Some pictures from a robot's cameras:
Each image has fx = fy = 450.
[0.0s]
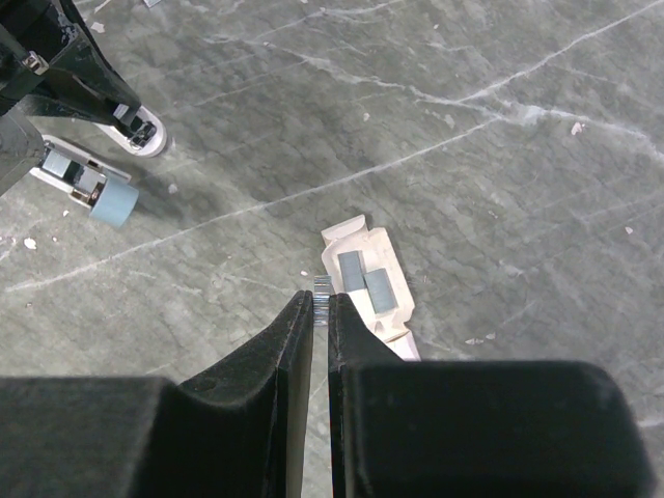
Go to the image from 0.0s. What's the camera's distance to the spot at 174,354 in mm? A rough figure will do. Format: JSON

{"estimate_mm": 286}

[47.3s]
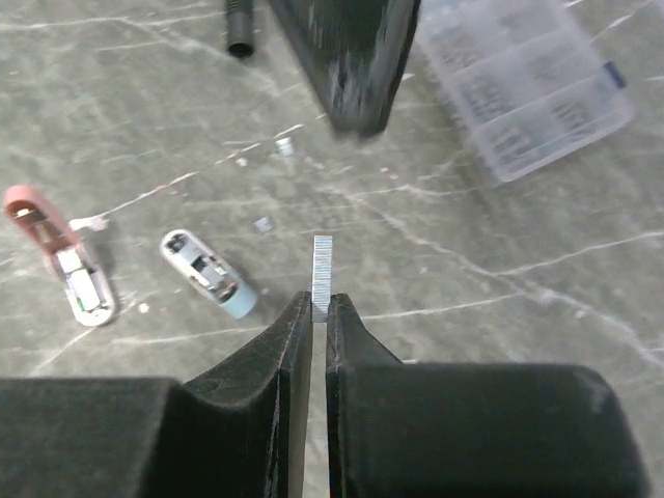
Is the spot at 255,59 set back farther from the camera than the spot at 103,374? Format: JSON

{"estimate": true}

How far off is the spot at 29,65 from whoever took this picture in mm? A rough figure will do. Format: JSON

{"estimate_mm": 387}

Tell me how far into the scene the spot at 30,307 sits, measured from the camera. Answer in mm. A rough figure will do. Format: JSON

{"estimate_mm": 347}

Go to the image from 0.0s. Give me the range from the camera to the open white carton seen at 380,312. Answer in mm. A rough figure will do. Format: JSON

{"estimate_mm": 288}

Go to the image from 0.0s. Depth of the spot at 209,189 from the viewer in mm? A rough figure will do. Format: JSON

{"estimate_mm": 287}

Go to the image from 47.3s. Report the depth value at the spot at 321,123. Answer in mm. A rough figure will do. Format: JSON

{"estimate_mm": 397}

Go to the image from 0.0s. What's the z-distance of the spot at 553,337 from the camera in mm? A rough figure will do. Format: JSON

{"estimate_mm": 295}

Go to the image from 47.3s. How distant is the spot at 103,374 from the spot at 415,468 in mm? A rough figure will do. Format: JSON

{"estimate_mm": 368}

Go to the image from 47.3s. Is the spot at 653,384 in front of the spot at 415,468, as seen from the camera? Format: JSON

{"estimate": false}

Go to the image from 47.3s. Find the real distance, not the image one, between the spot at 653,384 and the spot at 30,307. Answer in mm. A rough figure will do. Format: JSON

{"estimate_mm": 508}

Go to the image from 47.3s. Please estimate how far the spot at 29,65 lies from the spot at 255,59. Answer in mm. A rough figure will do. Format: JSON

{"estimate_mm": 193}

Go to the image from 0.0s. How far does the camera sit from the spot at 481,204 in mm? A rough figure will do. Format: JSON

{"estimate_mm": 293}

